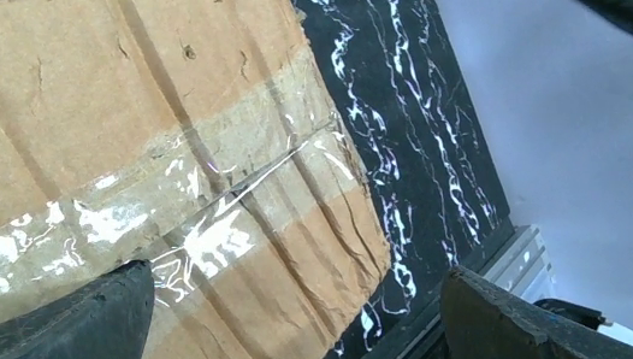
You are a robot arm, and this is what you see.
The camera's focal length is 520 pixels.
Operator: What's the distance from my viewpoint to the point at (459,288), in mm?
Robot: 131mm
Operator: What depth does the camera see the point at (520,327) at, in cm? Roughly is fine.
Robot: 9cm
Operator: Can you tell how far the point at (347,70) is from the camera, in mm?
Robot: 546mm
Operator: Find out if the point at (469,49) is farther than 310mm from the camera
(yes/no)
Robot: yes
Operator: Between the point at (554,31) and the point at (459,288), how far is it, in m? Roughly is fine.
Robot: 0.63m
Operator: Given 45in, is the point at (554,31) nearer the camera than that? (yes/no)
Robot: yes
